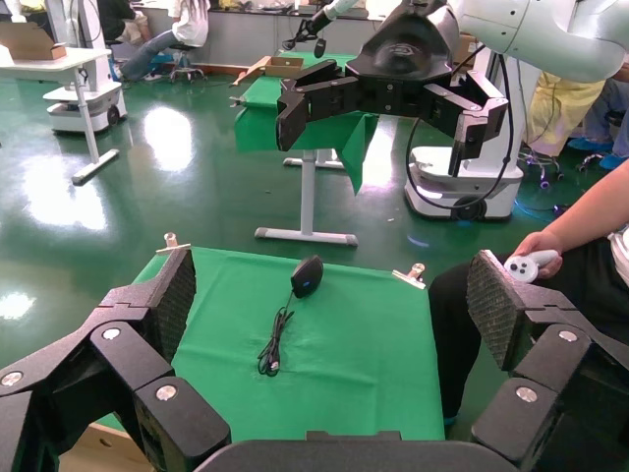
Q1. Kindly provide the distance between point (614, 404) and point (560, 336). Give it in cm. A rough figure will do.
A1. 2 cm

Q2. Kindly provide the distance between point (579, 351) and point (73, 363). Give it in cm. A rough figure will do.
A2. 12 cm

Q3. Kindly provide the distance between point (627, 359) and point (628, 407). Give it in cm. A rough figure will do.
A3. 1 cm

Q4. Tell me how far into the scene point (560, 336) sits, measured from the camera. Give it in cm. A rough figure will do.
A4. 10 cm

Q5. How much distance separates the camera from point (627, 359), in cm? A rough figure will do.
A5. 10 cm

